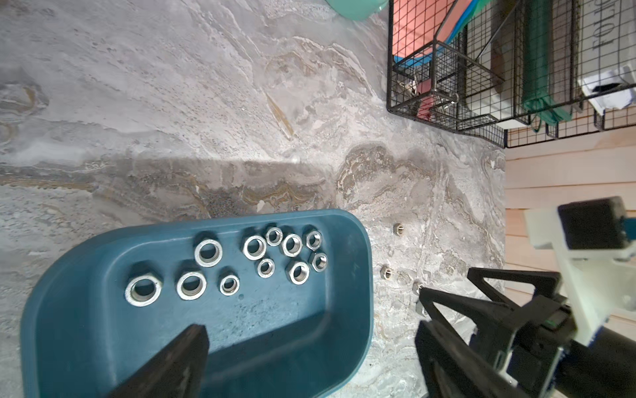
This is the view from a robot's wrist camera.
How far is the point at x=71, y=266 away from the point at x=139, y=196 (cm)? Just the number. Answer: 7.7
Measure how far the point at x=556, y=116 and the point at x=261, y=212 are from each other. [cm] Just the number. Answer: 49.3
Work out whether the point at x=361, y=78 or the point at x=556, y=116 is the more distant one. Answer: point at x=556, y=116
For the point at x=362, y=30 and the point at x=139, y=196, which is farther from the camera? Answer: point at x=362, y=30
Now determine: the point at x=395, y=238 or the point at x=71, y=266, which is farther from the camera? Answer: point at x=395, y=238
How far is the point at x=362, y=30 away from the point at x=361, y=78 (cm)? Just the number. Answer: 6.0
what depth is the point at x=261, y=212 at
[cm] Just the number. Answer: 23.8
